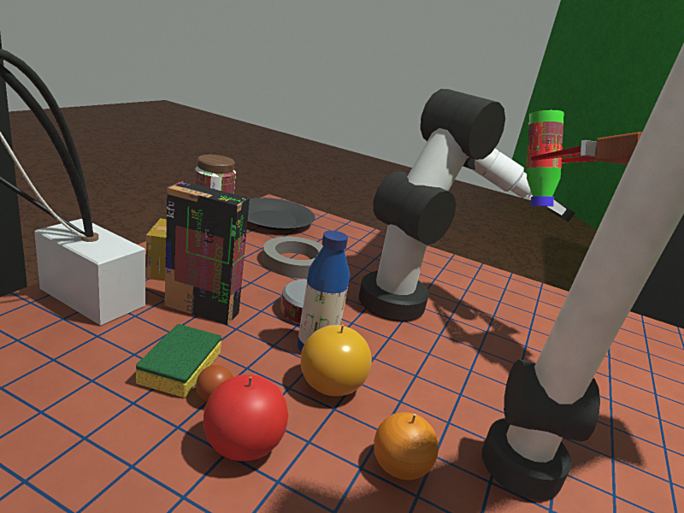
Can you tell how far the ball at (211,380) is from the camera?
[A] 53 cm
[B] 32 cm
A

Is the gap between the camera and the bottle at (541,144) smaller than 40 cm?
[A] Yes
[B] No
B

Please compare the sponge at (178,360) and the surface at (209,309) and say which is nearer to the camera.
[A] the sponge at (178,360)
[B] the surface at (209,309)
A

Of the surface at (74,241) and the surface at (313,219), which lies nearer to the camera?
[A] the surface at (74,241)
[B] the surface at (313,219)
A

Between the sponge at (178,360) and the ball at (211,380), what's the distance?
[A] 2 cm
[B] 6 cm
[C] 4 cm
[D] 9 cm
B

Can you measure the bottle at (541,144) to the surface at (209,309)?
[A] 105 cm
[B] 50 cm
B

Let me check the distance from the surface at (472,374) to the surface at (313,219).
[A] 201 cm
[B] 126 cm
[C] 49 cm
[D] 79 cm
C

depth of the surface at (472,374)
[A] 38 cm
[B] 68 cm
B

